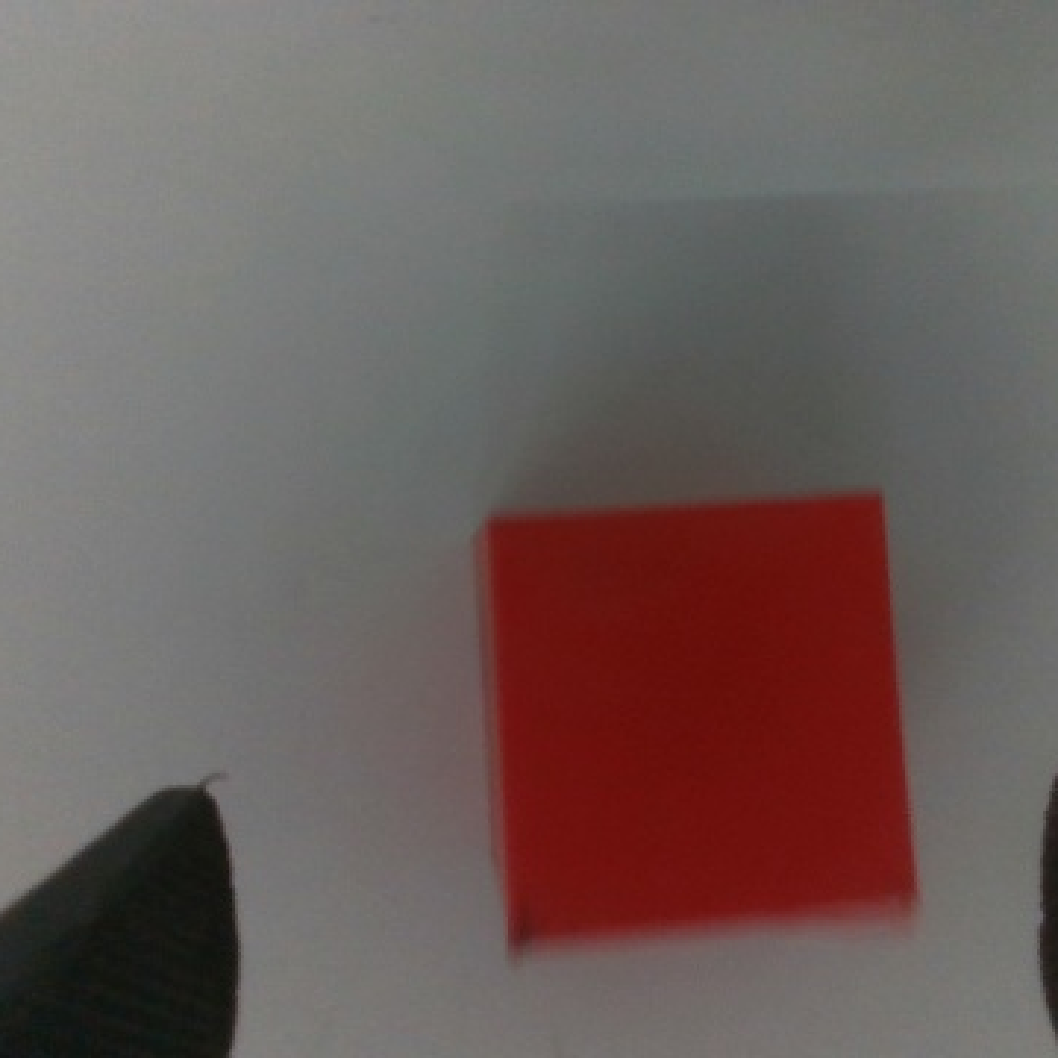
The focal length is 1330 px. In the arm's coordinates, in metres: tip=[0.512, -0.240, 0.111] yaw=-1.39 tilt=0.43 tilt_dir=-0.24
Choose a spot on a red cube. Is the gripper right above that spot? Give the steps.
Red cube: pixel (692, 721)
Where the gripper would land: (562, 791)
Gap right in the picture ≈ 0.016 m
Gap up in the picture ≈ 0.008 m
Picture right, in the arm's axes = (cos(yaw), sin(yaw)) = (cos(-1.39), sin(-1.39)) = (0.180, -0.984)
Picture up, in the arm's axes = (-sin(yaw), cos(yaw)) = (0.984, 0.180)
Move = gap right × picture right + gap up × picture up = 0.016 × (0.180, -0.984) + 0.008 × (0.984, 0.180) = (0.011, -0.014) m
Target = tip + move = (0.512, -0.240) + (0.011, -0.014) = (0.523, -0.254) m
Length of the move = √(0.011² + (-0.014)²) = 0.018 m
Lined up (within 0.02 m)? 0.018 < 0.02, so yes
